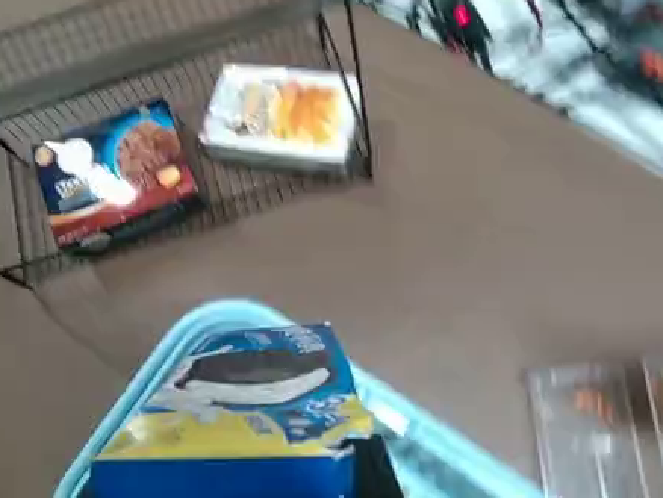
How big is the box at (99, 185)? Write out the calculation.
Actual span ≈ 15.3 cm
Endpoints: (45, 206), (183, 154)
Span in the image = √((183 − 45)² + (206 − 154)²) = 147 px
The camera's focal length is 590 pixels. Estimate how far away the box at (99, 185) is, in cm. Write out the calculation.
Distance from the camera = focal length × actual span / span in the image = 590 × 15.3 / 147 = 61.4 cm
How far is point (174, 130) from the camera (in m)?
0.61
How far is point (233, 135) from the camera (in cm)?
61.4
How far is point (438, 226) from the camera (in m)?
0.60
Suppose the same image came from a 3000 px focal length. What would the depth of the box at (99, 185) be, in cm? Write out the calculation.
Distance from the camera = focal length × actual span / span in the image = 3000 × 15.3 / 147 = 312.2 cm
